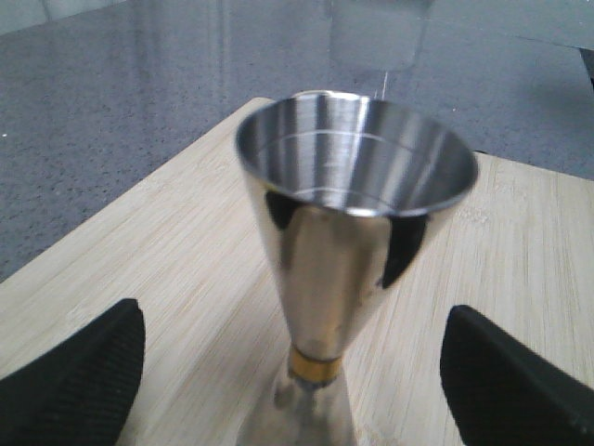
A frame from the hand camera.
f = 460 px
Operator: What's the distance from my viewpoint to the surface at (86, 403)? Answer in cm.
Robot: 8.1 centimetres
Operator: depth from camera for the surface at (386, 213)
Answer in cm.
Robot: 7.5 centimetres
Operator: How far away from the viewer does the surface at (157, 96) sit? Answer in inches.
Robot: 16.5 inches
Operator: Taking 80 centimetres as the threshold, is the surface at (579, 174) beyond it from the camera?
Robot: no
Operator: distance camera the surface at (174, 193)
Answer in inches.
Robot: 10.5 inches
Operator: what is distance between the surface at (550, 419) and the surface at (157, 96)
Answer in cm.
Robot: 40.7 centimetres
